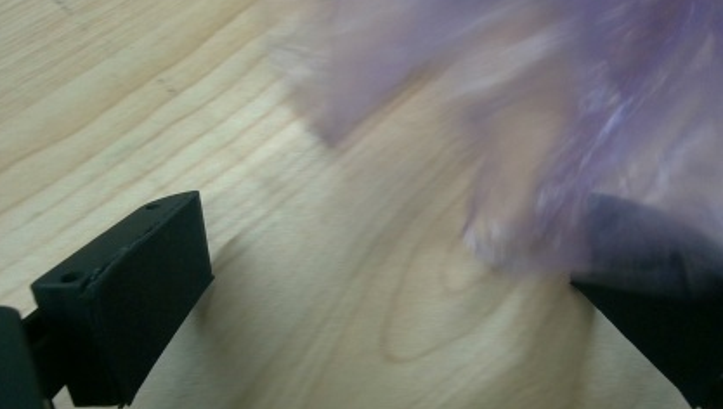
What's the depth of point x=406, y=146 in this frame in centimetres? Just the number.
11.4
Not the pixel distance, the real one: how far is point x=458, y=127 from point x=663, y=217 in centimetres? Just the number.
5.8
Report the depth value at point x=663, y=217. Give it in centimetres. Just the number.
9.3
